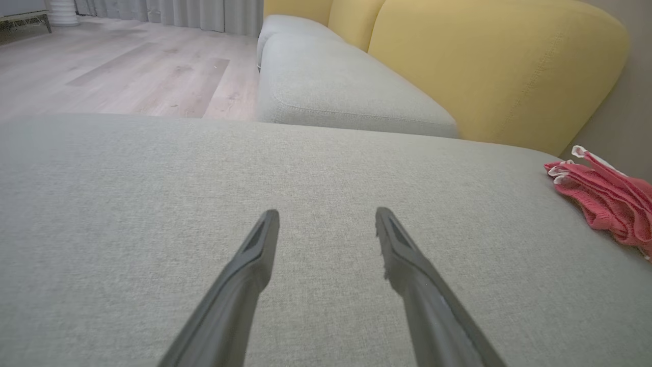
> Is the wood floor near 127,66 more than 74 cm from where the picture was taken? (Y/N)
Y
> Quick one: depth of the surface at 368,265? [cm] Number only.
20.1
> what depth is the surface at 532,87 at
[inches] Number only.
23.4
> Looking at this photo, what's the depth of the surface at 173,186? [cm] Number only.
23.3
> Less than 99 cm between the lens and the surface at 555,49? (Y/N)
Y
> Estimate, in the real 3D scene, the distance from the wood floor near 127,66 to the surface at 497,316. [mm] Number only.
2176
